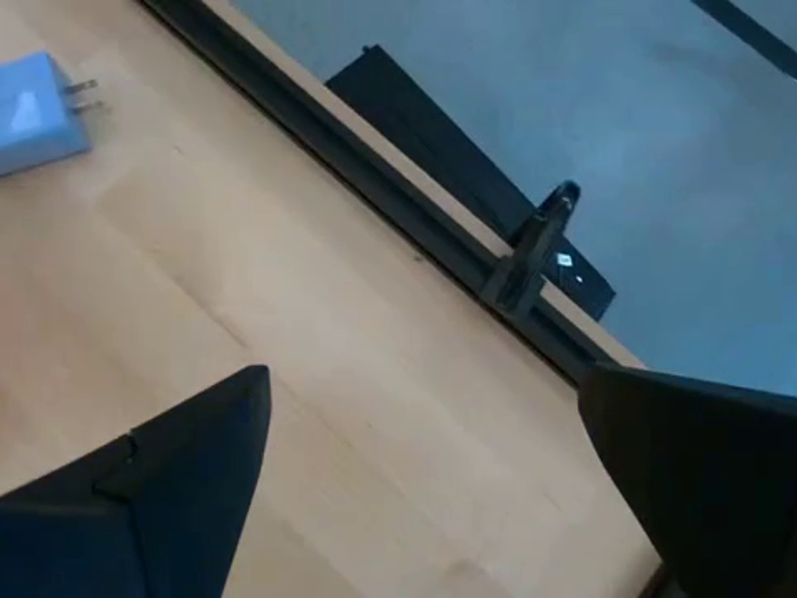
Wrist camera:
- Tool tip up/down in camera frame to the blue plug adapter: Up
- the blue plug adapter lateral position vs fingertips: 194 mm left
